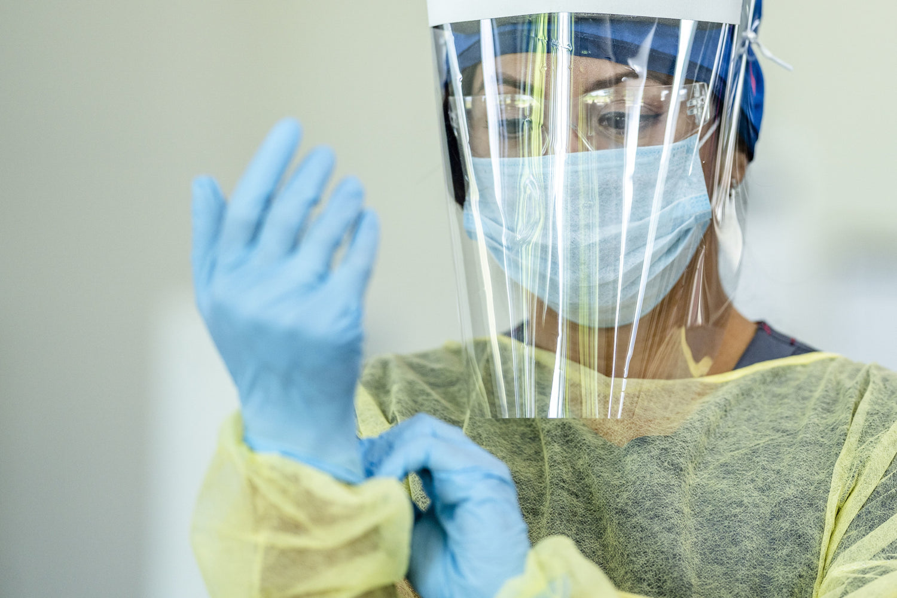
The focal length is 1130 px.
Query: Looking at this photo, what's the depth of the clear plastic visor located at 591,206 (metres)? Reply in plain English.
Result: The camera is separated from the clear plastic visor located at 591,206 by 0.662 m.
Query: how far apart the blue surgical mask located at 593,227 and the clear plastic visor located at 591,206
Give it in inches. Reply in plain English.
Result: The estimated distance from the clear plastic visor located at 591,206 to the blue surgical mask located at 593,227 is 0.5 in.
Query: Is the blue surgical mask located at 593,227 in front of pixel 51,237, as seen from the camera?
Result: yes
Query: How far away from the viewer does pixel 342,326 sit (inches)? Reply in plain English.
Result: From the lens, pixel 342,326 is about 19.4 in away.
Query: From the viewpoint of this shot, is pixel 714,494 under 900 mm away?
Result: yes
